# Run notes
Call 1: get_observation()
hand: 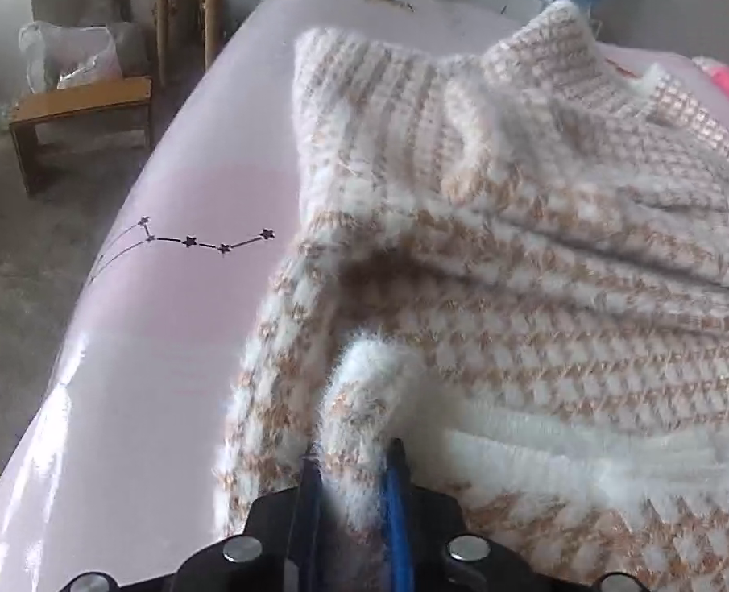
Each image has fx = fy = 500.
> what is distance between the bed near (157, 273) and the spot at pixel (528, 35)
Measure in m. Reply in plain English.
Around 0.31 meters, point to point.
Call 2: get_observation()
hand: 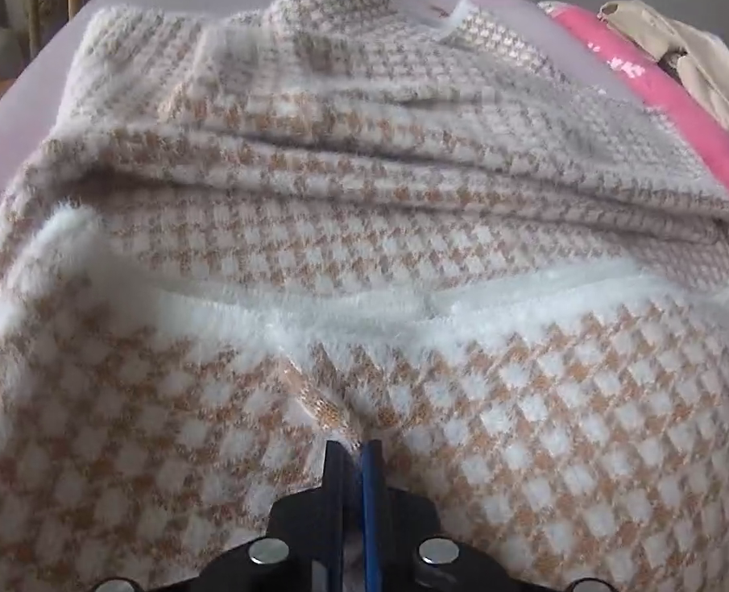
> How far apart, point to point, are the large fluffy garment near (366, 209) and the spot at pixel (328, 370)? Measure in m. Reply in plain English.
Close to 0.09 meters.
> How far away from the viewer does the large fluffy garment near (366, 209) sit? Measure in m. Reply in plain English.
The large fluffy garment near (366, 209) sits about 0.21 meters away.
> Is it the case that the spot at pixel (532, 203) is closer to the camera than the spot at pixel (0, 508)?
No
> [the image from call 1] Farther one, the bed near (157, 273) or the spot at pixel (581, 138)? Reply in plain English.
The spot at pixel (581, 138) is the more distant one.
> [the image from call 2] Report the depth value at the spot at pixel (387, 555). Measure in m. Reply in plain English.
0.08 meters or so.
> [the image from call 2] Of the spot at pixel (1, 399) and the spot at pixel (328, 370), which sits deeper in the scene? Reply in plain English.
the spot at pixel (328, 370)
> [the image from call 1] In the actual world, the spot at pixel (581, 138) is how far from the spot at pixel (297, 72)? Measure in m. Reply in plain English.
My estimate is 0.15 meters.
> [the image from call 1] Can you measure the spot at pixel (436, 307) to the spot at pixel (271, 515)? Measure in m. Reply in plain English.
~0.09 meters
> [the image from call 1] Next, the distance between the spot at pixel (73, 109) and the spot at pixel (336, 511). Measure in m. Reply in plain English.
Roughly 0.98 meters.
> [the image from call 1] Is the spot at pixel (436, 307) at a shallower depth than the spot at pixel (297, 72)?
Yes
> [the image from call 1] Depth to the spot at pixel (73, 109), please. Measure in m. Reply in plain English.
The depth is 0.79 meters.
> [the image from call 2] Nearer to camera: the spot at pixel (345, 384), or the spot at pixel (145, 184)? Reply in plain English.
The closer one is the spot at pixel (345, 384).
